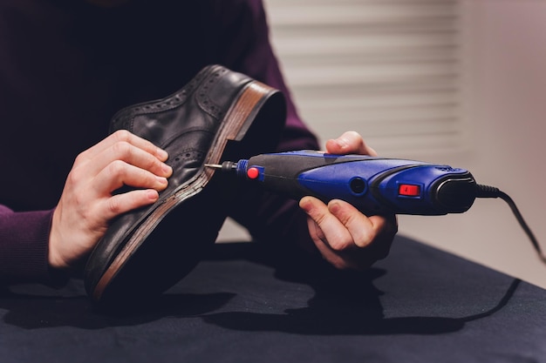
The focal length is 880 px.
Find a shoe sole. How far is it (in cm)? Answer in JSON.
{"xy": [199, 182], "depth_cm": 78.6}
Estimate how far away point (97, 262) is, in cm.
76.1
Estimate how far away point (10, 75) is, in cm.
97.1
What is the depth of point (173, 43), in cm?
101.7
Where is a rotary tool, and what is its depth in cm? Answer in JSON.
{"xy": [371, 184], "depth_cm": 73.7}
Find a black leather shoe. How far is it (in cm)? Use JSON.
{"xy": [192, 185], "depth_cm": 78.3}
